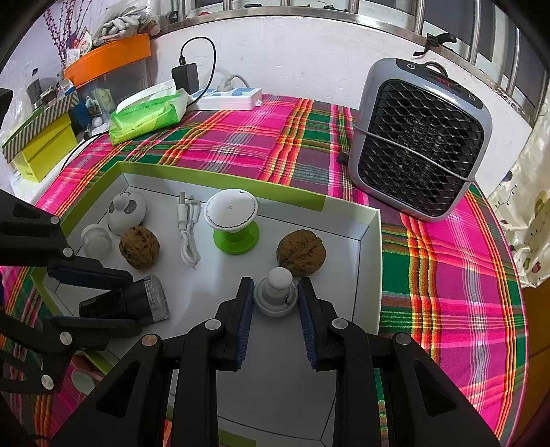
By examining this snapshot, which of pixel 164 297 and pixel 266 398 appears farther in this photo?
pixel 164 297

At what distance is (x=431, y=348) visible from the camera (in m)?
0.10

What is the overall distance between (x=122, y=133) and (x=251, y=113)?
21.7 cm

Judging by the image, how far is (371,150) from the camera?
0.15 metres

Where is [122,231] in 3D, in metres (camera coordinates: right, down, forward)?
(-0.125, 0.001, 0.143)

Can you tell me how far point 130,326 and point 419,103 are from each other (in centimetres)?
23.3

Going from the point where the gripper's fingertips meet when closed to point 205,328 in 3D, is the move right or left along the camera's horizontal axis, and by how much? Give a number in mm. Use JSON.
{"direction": "left", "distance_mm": 28}

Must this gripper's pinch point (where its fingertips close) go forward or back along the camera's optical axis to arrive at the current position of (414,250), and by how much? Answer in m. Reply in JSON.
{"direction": "forward", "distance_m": 0.019}

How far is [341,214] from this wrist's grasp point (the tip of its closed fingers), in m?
0.07

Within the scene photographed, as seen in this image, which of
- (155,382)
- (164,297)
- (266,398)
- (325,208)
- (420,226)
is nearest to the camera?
(155,382)

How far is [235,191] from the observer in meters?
0.14

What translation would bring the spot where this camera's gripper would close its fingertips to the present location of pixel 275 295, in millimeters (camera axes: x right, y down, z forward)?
(0, -3, -22)

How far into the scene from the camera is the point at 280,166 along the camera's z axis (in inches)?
8.31

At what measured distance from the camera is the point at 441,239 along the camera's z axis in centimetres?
15.8

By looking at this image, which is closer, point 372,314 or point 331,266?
point 372,314

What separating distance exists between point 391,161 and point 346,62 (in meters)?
0.33

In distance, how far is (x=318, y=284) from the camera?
0.13 m

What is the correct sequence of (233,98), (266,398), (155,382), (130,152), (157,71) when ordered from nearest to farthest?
(155,382) < (266,398) < (130,152) < (233,98) < (157,71)

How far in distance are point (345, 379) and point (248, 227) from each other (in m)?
0.11

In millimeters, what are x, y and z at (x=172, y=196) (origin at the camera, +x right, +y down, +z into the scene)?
(-93, -32, 177)

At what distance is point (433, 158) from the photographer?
121mm

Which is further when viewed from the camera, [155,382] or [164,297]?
[164,297]

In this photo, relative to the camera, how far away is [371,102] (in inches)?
5.02

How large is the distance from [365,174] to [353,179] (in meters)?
0.02

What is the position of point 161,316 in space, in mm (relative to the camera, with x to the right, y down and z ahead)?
(-67, 51, 106)

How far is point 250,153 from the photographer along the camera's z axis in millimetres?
225

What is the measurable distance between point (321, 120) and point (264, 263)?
0.897 feet
